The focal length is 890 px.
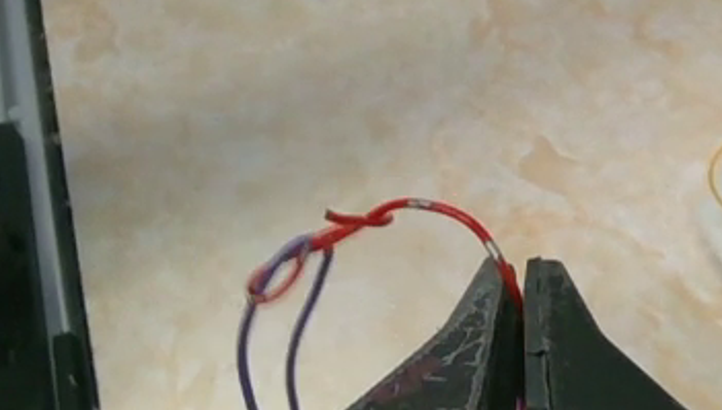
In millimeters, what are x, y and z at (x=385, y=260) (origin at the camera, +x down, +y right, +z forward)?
(28, 14, 460)

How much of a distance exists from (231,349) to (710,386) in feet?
0.743

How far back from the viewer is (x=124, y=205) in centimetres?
52.0

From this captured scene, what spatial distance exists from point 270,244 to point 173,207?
64 mm

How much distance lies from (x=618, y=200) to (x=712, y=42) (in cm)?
12.8

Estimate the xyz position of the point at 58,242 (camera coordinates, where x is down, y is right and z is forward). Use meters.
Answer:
(0.018, -0.155, 0.513)

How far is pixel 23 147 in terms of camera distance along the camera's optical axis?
55.5 centimetres

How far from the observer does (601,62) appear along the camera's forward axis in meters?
0.504

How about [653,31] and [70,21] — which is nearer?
[653,31]

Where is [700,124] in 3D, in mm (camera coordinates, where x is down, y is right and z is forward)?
(-44, 185, 463)

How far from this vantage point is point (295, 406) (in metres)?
0.427

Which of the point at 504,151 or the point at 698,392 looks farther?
the point at 504,151

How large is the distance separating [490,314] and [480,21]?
1.486 ft

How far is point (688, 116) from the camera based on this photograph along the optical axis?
46.8 centimetres

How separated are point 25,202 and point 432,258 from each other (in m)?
0.226

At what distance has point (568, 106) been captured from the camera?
491mm

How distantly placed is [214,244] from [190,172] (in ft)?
0.177

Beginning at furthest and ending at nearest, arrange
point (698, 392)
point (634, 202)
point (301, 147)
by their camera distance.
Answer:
point (301, 147) > point (634, 202) > point (698, 392)

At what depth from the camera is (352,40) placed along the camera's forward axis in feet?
1.829

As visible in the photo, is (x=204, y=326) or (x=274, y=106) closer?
(x=204, y=326)

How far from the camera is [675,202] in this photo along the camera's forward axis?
440 millimetres

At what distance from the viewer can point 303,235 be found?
0.481 meters

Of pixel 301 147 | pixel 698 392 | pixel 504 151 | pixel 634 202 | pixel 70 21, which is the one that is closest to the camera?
pixel 698 392
